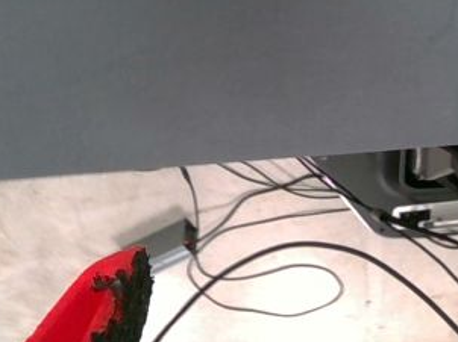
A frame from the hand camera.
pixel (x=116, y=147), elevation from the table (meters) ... 0.000
